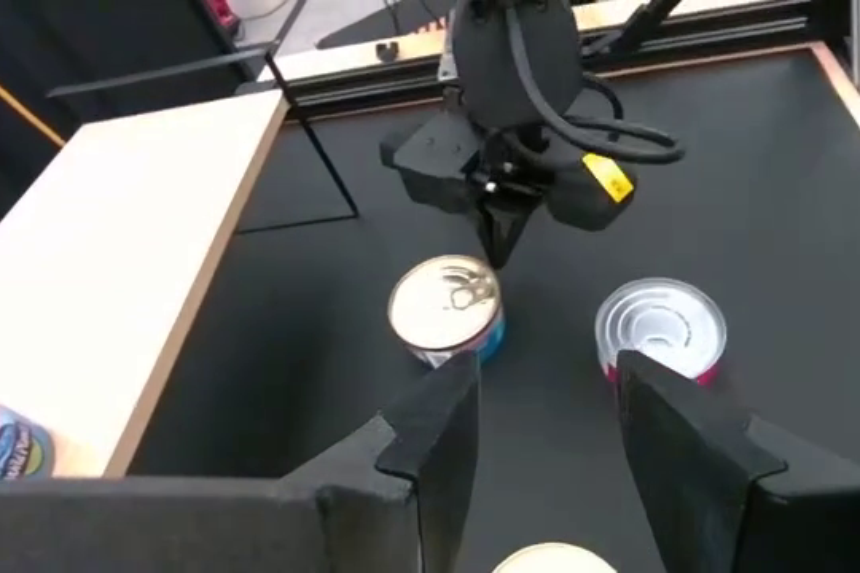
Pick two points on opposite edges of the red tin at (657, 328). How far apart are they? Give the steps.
True span ≈ 9.0 cm
Opposite edges: (594, 328), (727, 328)
Span in pixels = 727 − 594 = 133 px
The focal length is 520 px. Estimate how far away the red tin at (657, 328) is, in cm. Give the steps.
Distance = focal length × true span ÷ span in pixels = 520 × 9.0 ÷ 133 = 35.2 cm
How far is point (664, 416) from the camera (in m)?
0.080
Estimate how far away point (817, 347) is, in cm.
36.9
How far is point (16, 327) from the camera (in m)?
0.314
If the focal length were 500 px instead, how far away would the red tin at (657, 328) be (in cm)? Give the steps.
Distance = focal length × true span ÷ span in pixels = 500 × 9.0 ÷ 133 = 33.8 cm
